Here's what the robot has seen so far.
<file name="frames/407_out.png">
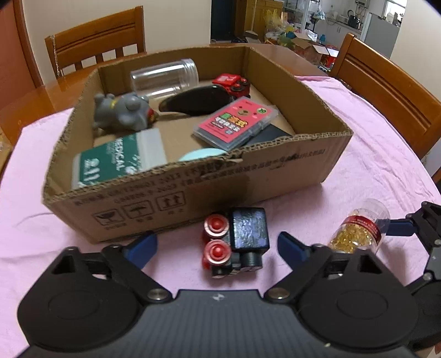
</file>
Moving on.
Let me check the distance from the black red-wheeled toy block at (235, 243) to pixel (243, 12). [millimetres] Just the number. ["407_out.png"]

3923

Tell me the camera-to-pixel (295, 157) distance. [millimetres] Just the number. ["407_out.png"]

146

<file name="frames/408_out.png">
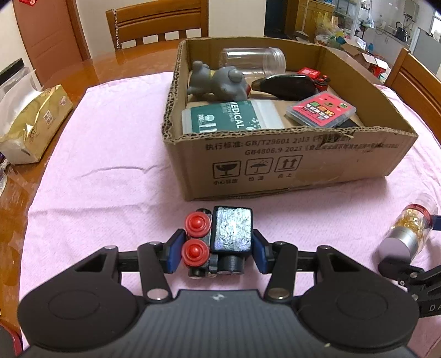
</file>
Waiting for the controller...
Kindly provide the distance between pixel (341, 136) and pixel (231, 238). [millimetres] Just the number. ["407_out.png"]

123

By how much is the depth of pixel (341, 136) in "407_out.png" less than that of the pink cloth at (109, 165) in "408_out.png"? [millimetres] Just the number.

62

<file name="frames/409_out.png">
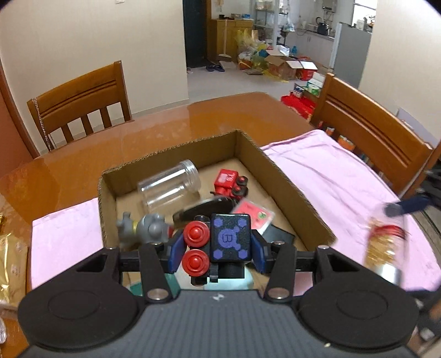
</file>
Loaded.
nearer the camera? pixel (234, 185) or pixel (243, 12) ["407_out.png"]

pixel (234, 185)

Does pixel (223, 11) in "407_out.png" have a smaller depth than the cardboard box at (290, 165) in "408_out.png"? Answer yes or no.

no

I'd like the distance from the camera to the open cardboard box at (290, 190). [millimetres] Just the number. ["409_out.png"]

271

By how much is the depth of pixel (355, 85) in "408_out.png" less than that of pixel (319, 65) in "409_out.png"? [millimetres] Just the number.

2967

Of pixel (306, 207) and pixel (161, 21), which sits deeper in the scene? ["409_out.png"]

pixel (161, 21)

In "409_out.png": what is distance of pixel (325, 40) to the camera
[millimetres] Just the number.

2991

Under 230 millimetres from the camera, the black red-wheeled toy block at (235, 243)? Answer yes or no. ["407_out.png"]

yes

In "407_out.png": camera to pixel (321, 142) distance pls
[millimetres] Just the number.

142

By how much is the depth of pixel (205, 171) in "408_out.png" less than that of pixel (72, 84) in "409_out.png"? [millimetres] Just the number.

381

